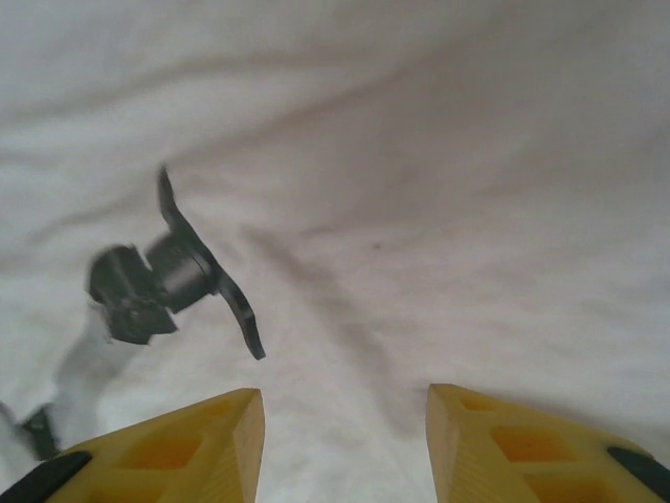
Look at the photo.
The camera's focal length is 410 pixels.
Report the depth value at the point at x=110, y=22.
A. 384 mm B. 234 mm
B. 234 mm

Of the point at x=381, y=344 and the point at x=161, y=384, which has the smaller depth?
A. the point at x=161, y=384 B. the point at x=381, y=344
B. the point at x=381, y=344

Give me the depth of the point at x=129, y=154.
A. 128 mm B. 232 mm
B. 232 mm

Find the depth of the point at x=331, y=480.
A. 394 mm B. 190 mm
B. 190 mm

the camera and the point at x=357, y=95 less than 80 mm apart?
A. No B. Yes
A. No

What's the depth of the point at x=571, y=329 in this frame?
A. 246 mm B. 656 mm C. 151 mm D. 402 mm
C. 151 mm

